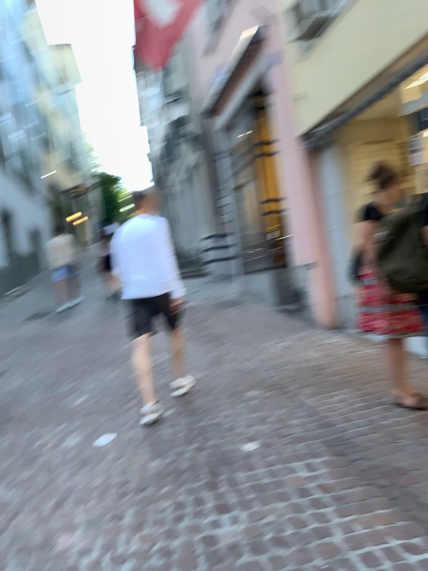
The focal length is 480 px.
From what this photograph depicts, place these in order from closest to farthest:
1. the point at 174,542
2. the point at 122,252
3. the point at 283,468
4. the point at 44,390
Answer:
1. the point at 174,542
2. the point at 283,468
3. the point at 122,252
4. the point at 44,390

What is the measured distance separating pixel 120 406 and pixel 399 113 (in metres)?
3.49

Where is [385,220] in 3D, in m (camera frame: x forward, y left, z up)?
(2.78, -1.01, 0.34)

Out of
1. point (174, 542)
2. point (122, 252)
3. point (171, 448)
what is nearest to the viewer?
point (174, 542)

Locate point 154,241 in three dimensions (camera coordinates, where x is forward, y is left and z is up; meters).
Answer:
(3.75, 0.47, 0.30)

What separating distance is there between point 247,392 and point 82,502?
1.76m

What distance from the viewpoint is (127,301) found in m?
3.67

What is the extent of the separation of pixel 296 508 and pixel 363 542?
367mm

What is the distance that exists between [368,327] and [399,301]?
0.29 meters

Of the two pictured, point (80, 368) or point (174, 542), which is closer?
point (174, 542)

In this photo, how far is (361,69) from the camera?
165 inches

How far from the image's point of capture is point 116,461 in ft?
9.78

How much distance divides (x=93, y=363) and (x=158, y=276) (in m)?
1.54

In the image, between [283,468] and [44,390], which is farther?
[44,390]

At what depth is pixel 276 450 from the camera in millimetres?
2941

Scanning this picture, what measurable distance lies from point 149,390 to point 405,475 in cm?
202

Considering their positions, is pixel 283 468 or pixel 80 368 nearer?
pixel 283 468

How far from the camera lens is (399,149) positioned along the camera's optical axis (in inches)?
163

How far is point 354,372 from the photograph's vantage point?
4102mm

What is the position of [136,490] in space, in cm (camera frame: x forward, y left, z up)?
(262, 43, -117)

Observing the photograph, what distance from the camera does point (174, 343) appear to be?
429 cm

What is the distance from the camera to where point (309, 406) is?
3586 millimetres

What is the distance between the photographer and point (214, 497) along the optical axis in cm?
248
